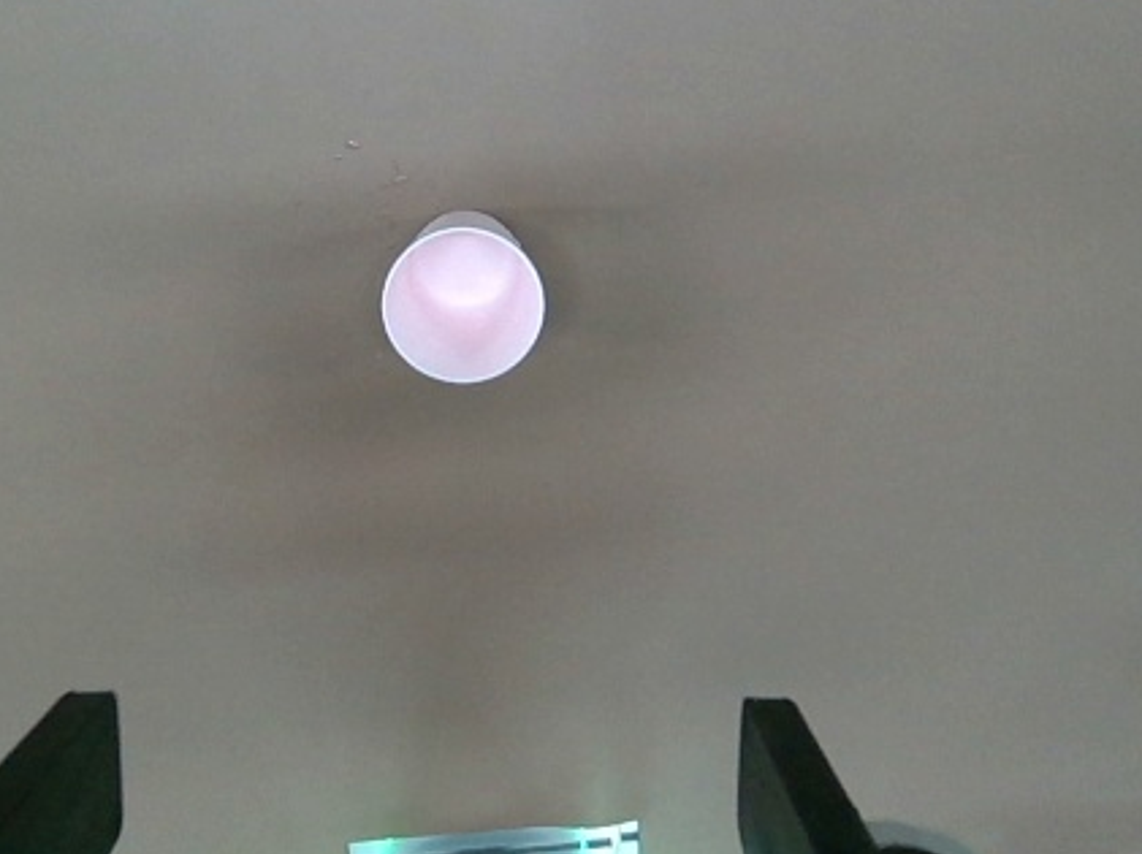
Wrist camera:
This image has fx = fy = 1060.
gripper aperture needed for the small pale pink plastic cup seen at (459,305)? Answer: 8.1 centimetres
